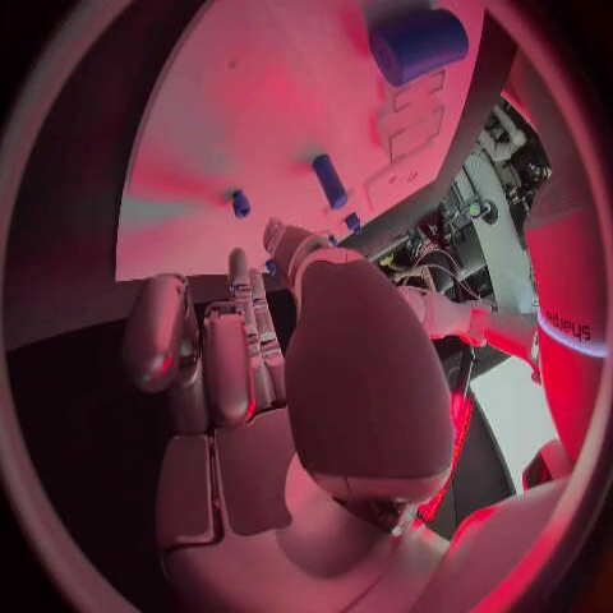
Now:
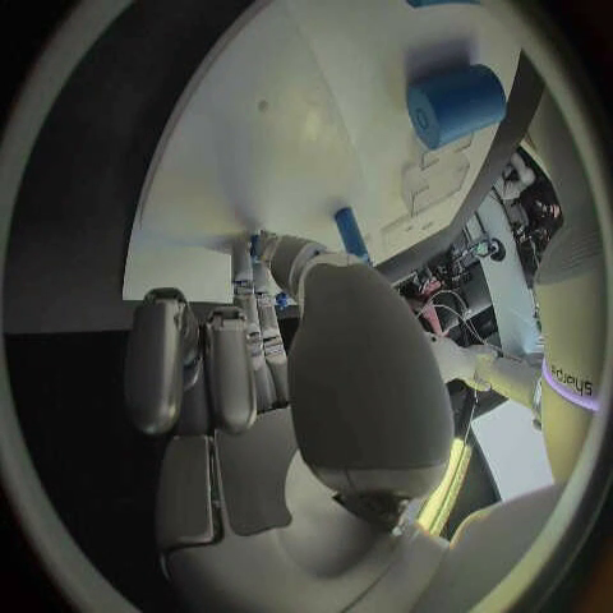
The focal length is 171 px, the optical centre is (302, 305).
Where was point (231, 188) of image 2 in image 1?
[209, 147]
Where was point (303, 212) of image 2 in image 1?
[281, 166]
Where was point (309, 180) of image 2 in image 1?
[283, 132]
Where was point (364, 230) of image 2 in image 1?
[346, 182]
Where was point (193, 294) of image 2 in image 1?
[183, 267]
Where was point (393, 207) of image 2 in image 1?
[373, 157]
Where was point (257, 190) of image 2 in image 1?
[234, 147]
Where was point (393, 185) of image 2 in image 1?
[370, 133]
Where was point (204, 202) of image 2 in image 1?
[185, 165]
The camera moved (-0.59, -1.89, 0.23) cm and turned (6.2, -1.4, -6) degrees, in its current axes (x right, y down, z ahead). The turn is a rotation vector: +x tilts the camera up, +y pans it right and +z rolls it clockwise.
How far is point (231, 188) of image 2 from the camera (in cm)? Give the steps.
Match in image 1: (209, 147)
Lens distortion: too large to triangulate
Estimated depth ≈ 8.4 cm
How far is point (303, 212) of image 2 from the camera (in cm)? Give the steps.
Match in image 1: (281, 166)
Lens distortion: too large to triangulate
Estimated depth ≈ 12.8 cm
